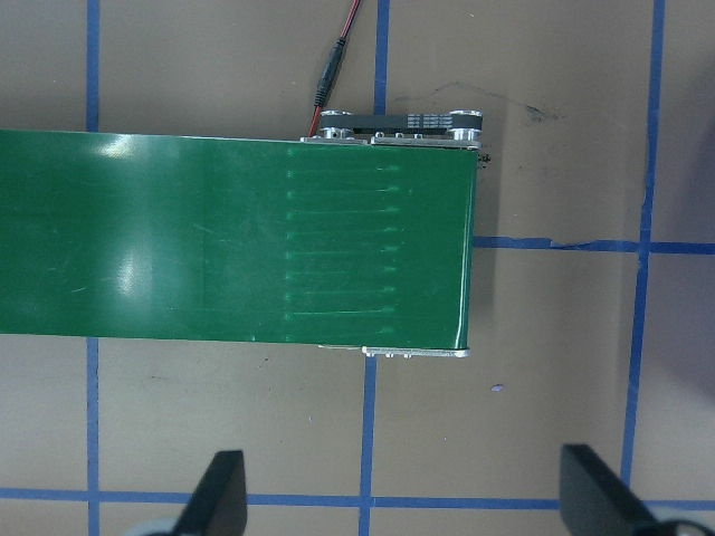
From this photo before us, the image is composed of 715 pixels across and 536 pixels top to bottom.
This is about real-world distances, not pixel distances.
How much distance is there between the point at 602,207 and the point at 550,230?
0.050m

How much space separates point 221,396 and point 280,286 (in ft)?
0.462

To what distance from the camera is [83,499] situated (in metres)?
0.462

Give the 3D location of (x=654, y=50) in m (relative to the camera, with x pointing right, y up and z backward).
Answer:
(0.248, 0.183, -0.439)

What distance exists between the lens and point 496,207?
448 millimetres

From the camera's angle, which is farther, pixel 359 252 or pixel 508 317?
pixel 508 317

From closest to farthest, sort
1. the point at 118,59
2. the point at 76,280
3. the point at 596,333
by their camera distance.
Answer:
1. the point at 76,280
2. the point at 118,59
3. the point at 596,333

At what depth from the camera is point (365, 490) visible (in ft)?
1.530

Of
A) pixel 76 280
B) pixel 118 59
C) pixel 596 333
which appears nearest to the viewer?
pixel 76 280

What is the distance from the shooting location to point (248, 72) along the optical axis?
1.423 ft

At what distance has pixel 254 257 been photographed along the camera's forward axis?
0.380 metres

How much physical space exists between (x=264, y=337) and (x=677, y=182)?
37.6 centimetres

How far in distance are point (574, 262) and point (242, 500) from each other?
385 millimetres

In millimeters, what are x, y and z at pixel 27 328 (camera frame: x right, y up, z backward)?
(-249, -48, -380)

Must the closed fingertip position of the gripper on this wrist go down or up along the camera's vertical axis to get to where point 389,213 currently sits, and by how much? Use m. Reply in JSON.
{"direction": "up", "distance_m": 0.097}

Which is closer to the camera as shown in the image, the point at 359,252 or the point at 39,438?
the point at 359,252

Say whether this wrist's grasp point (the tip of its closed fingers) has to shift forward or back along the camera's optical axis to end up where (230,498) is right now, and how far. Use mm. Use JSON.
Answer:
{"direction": "back", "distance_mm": 31}

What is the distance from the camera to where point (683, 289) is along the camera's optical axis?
18.02 inches

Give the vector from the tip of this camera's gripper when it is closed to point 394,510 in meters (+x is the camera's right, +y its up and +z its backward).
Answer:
(0.017, -0.164, -0.309)

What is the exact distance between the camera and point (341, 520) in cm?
46.8

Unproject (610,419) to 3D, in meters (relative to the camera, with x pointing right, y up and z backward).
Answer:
(0.223, -0.140, -0.466)

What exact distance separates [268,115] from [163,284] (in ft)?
0.544

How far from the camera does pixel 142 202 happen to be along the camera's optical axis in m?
0.375

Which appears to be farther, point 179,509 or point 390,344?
point 179,509

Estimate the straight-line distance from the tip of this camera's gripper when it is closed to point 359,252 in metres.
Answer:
0.233

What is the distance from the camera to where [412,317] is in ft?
1.269

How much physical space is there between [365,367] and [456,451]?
4.44 inches
